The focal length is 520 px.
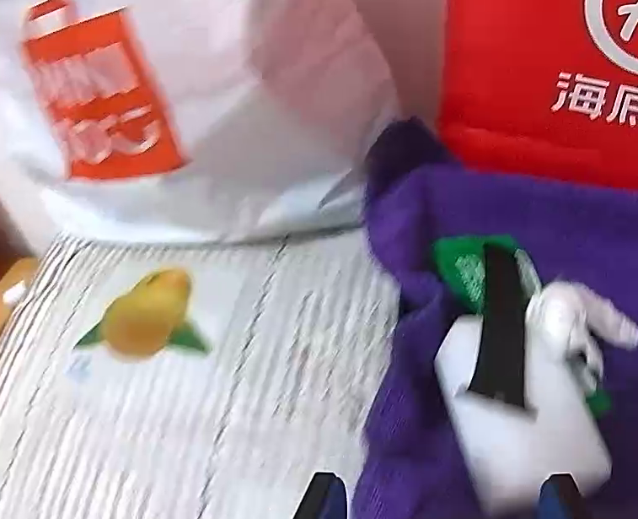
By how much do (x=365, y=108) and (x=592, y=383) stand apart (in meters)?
0.19

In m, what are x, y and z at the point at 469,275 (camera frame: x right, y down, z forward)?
(0.081, 0.008, 0.274)

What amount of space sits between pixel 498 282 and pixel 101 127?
0.21 metres

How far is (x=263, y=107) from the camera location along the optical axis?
0.23 meters

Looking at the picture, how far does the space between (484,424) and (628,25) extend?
22.3cm

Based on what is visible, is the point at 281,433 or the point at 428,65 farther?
the point at 428,65

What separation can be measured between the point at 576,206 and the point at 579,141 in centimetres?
4.2

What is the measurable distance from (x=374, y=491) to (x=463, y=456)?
41 mm

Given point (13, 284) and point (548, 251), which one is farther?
point (13, 284)

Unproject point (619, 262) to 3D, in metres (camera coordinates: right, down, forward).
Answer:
(0.183, -0.004, 0.282)

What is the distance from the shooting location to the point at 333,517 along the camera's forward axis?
93mm

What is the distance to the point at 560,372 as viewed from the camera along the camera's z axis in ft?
0.65

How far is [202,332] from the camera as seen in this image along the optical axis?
0.28 meters

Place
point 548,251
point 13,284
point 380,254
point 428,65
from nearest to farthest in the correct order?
point 380,254, point 548,251, point 428,65, point 13,284

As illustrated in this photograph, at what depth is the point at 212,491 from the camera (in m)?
0.22

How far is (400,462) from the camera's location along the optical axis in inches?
7.03

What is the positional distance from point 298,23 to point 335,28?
0.109 feet

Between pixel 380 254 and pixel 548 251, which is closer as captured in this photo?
pixel 380 254

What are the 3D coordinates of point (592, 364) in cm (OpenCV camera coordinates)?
(12.3, 4.5, 20.6)

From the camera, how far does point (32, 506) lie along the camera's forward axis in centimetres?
22.2

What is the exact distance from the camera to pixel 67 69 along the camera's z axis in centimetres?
21.1

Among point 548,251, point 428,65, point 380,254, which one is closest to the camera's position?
point 380,254

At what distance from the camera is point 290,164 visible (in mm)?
271
